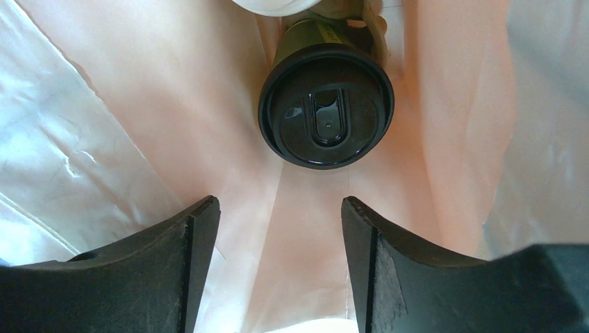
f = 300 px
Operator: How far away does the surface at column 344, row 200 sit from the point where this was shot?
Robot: Looks like 15.1 centimetres.
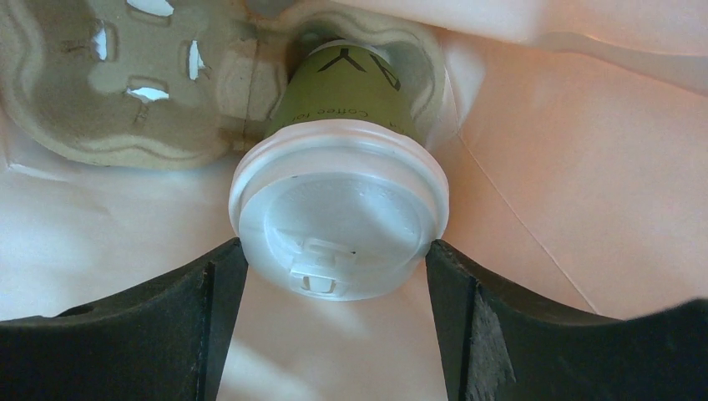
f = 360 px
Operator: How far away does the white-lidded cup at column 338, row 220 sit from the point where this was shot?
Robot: Looks like 12.5 centimetres.
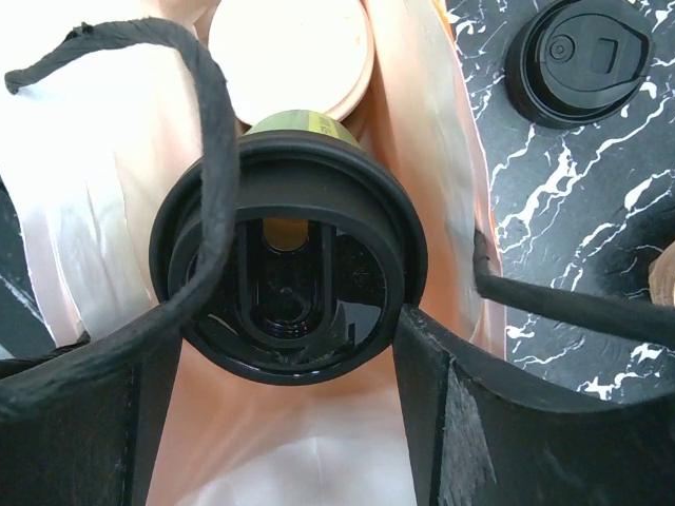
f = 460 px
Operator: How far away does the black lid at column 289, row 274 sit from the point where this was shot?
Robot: Looks like 13.8 centimetres.
